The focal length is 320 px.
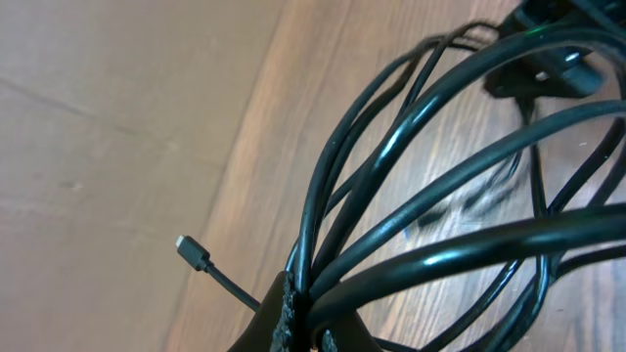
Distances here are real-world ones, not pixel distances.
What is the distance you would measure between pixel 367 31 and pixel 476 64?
46.6cm

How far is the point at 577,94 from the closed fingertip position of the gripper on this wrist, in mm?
196

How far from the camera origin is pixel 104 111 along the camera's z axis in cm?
44.5

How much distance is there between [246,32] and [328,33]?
0.158 meters

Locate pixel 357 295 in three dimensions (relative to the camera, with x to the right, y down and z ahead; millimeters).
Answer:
(9, 25, 68)

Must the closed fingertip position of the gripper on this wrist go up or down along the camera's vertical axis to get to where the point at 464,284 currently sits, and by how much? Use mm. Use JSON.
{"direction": "down", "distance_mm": 81}

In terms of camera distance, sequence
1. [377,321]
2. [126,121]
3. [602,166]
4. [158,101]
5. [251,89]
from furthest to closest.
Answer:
[251,89] > [158,101] > [126,121] > [377,321] > [602,166]

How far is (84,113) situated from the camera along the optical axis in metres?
0.427

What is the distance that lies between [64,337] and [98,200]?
0.672 feet

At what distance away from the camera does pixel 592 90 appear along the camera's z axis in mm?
181

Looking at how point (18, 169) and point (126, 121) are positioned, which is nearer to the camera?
point (18, 169)

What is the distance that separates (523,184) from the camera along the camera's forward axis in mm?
330

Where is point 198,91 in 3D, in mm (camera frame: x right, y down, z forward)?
(-199, -147, 546)

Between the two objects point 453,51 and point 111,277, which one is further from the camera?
point 111,277

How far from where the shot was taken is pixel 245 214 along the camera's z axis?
21.60 inches

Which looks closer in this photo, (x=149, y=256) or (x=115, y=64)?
(x=115, y=64)

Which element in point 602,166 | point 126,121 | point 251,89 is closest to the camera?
point 602,166

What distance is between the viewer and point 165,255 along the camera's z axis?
555 mm

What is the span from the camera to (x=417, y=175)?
397mm

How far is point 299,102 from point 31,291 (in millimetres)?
469

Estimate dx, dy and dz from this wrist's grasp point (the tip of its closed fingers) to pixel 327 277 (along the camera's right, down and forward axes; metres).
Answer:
(0.005, -0.006, -0.009)

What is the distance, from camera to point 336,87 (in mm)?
511

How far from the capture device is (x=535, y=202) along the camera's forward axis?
320 millimetres

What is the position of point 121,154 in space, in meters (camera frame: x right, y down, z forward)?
(-0.287, -0.034, 0.472)

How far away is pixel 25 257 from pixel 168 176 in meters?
0.208

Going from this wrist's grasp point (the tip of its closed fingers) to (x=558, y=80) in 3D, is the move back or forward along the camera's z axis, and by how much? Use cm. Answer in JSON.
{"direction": "forward", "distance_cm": 9.3}

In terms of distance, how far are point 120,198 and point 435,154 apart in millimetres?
458
